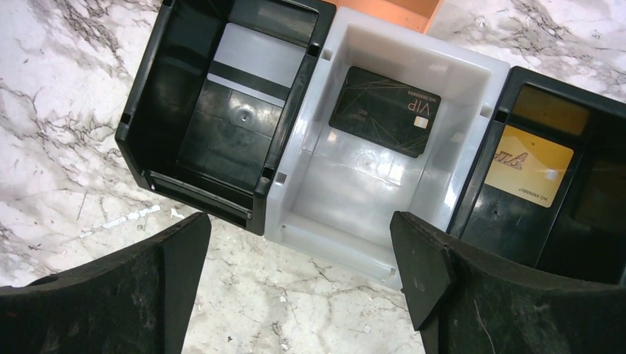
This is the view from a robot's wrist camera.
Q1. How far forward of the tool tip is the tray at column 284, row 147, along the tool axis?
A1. 7.5 cm.

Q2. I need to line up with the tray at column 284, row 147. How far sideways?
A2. 1.3 cm to the left.

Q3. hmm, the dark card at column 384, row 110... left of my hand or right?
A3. Right.

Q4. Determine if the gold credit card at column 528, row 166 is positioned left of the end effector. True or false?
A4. False.

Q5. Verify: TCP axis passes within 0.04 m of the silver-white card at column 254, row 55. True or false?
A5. False.

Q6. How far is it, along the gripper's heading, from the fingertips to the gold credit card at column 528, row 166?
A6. 10.1 cm.

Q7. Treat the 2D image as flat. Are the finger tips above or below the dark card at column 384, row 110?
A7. Below.

